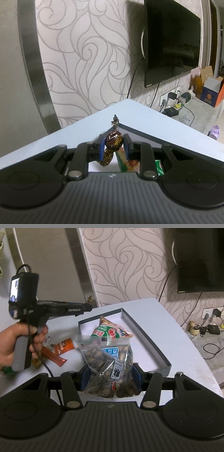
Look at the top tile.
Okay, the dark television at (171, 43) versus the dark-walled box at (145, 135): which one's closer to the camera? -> the dark-walled box
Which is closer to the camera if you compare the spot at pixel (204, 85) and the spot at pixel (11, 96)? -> the spot at pixel (11, 96)
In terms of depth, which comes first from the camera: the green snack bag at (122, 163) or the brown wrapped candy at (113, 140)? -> the brown wrapped candy
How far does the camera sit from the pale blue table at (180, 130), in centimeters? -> 35.0 centimeters
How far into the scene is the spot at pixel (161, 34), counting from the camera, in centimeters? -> 54.1 centimeters
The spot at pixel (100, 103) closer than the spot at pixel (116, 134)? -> no
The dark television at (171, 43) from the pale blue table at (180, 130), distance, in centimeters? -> 55.7 centimeters
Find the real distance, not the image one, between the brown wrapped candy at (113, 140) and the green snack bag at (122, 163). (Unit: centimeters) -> 9.9 centimeters
